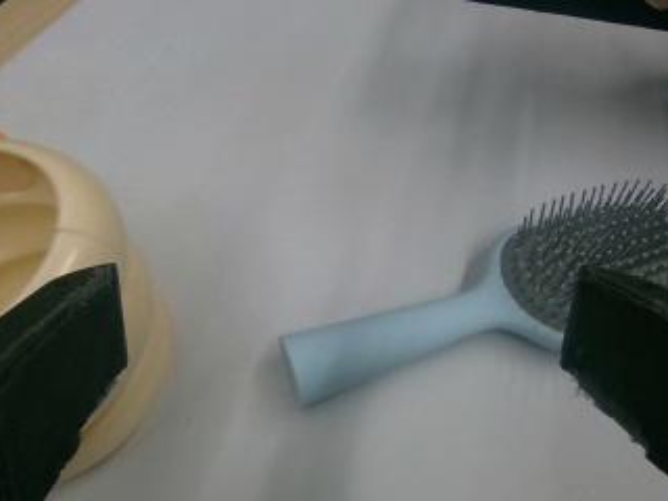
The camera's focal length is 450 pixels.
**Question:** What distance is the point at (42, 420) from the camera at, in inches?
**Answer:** 2.4 in

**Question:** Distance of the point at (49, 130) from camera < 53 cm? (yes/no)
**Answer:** yes

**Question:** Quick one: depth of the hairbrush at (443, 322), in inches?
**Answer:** 8.1 in

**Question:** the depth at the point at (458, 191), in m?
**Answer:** 0.276 m

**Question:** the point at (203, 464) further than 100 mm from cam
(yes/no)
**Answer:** yes

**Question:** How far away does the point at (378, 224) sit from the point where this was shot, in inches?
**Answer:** 10.2 in

